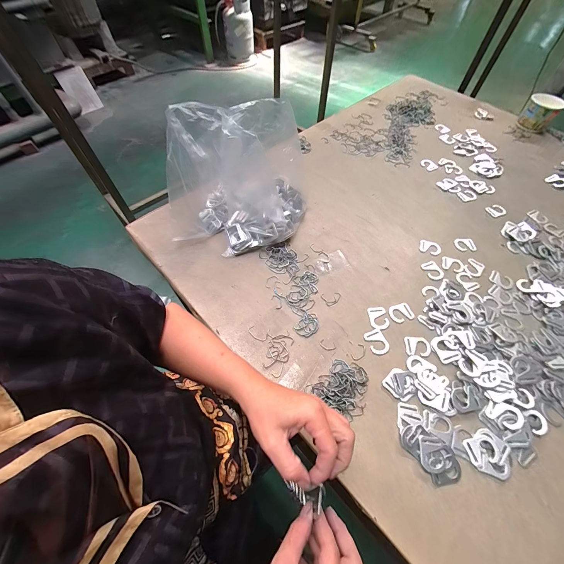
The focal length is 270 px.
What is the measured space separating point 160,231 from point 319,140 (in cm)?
57.3

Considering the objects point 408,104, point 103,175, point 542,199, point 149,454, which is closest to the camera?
point 149,454

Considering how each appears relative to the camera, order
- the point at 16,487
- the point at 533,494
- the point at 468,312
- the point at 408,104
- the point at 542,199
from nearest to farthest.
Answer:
the point at 16,487 < the point at 533,494 < the point at 468,312 < the point at 542,199 < the point at 408,104

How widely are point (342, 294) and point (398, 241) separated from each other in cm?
20.4

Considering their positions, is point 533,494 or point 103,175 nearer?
point 533,494

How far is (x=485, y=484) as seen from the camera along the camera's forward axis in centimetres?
37.5

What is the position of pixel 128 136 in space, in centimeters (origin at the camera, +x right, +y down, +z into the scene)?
(-135.5, -128.0, 233.3)

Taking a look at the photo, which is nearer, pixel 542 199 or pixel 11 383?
pixel 11 383

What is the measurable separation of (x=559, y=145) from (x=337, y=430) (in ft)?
3.85

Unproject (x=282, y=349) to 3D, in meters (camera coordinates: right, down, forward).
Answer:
(0.001, 0.120, 0.475)

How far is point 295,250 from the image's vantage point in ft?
1.95

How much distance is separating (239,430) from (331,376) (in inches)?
7.28

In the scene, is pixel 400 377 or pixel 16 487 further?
pixel 400 377

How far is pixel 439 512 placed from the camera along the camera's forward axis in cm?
35.8

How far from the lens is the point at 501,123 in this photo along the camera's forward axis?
91.9 centimetres

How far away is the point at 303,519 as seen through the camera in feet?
0.88

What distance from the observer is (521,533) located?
1.134 ft

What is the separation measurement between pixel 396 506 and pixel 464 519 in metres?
0.09

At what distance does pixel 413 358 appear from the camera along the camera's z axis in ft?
1.53

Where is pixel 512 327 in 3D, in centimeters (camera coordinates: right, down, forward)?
(43.7, 8.6, 50.3)

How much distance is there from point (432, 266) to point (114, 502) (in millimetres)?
626

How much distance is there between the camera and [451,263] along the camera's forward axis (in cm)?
58.4

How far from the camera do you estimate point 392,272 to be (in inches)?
22.25
